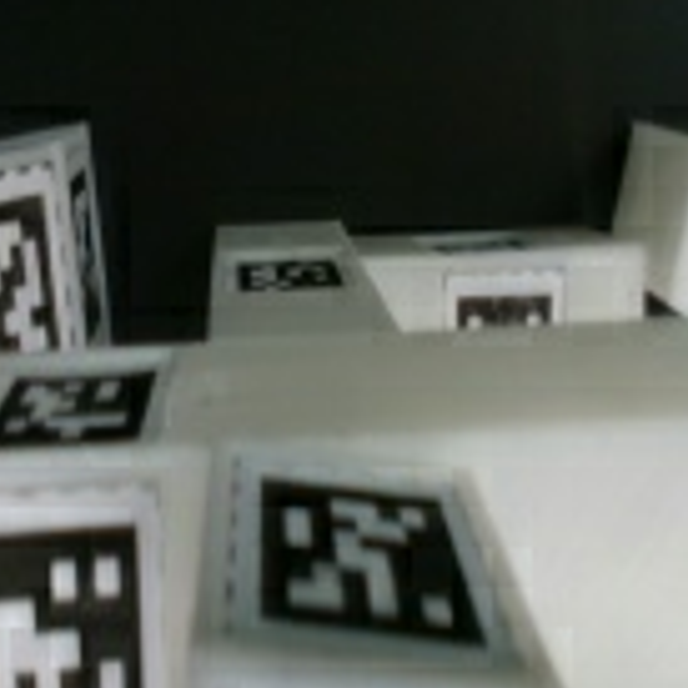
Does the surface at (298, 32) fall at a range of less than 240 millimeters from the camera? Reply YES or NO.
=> YES
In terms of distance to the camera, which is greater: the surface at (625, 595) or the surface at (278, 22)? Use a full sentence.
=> Checking the surface at (625, 595) against the surface at (278, 22), the farther from the camera turns out to be the surface at (278, 22).
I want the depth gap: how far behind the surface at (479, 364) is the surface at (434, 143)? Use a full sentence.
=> From the camera, the surface at (434, 143) is more distant than the surface at (479, 364) by 89 millimeters.
